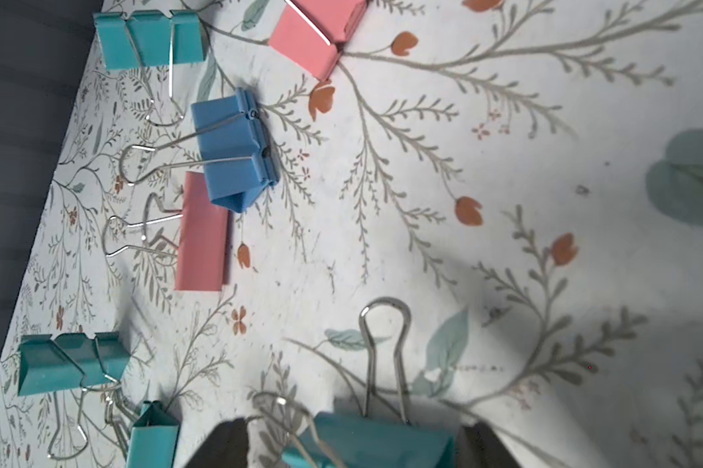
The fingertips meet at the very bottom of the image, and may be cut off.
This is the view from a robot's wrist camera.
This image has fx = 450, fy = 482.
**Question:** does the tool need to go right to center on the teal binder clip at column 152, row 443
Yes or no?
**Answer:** no

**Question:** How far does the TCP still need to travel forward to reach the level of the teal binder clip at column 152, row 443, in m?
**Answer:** 0.073

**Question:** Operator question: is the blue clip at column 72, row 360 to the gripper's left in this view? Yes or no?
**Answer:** yes

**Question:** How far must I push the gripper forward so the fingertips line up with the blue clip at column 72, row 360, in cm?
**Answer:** 11.1

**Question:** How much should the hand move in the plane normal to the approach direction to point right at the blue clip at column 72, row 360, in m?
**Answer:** 0.152 left, then 0.094 down

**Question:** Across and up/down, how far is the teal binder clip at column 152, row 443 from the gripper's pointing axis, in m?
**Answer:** 0.095 left, then 0.102 down

